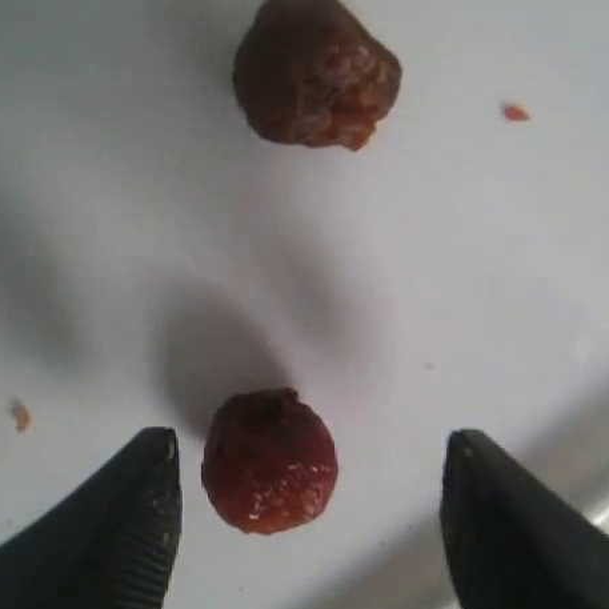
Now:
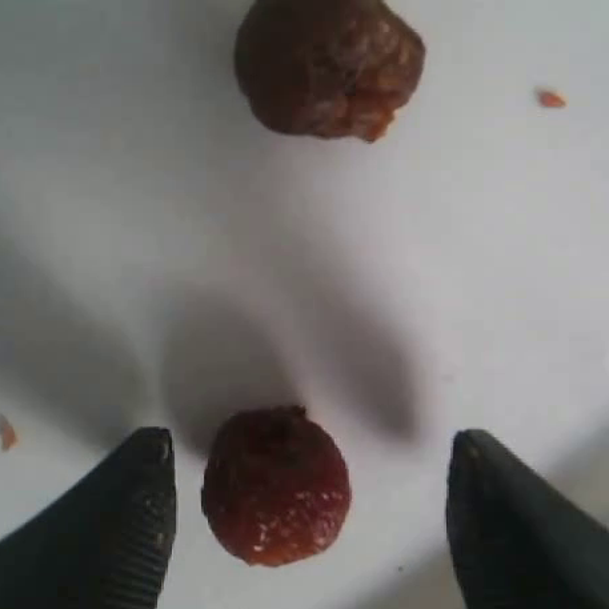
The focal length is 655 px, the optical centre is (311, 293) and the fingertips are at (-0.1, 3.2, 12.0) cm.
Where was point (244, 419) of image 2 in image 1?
[240, 401]
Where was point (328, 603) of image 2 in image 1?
[317, 573]
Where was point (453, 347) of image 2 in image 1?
[430, 337]
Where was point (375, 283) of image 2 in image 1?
[358, 278]
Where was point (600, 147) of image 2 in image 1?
[562, 155]
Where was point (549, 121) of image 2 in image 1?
[516, 133]
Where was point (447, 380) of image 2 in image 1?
[425, 367]
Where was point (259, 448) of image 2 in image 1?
[254, 427]
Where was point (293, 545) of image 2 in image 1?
[285, 514]
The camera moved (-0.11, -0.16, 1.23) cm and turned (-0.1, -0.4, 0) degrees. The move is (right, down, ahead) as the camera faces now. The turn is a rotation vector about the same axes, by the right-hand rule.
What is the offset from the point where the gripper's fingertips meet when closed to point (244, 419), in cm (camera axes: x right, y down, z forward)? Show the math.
Same point in image 1: (240, 401)
Lens distortion: small
Without the rotation = (240, 401) rotated by (0.1, 0.4, 0) degrees = (245, 400)
Parallax in y = 400 - 419 = -19 px
Pixels from centre = 400 - 293 = 107 px
Depth = (focal length × move down - pixels from centre × move ahead) / parallax = (655 × (-0.16) - 107 × 1.23) / (-19) = (-104.8 - 131.61) / (-19) = -236.41 / (-19) = 12.4 cm
Right of the camera = (x - centre x) × depth / focal length = (244 - 311) × 12.4 / 655 = -1.3 cm
Down from the camera = (y - centre y) × depth / focal length = (419 - 293) × 12.4 / 655 = 2.4 cm
Offset = (right, down, depth) - fingertips = (-1.3, 2.4, 12.4) - (-0.1, 3.2, 12.0) = (-1.2, -0.8, 0.4) cm
Between the fingers? maybe
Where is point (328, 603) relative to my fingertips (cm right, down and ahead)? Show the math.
Same point in image 1: (317, 573)
Lens distortion: small
Without the rotation = (317, 573) rotated by (0.1, 0.4, 0) degrees = (322, 572)
Parallax in y = 572 - 603 = -31 px
Pixels from centre = 572 - 293 = 279 px
Depth = (focal length × move down - pixels from centre × move ahead) / parallax = (655 × (-0.16) - 279 × 1.23) / (-31) = (-104.8 - 343.17) / (-31) = -447.97 / (-31) = 14.5 cm
Right of the camera = (x - centre x) × depth / focal length = (328 - 311) × 14.5 / 655 = 0.4 cm
Down from the camera = (y - centre y) × depth / focal length = (603 - 293) × 14.5 / 655 = 6.9 cm
Offset = (right, down, depth) - fingertips = (0.4, 6.9, 14.5) - (-0.1, 3.2, 12.0) = (0.5, 3.7, 2.5) cm
Between the fingers? no
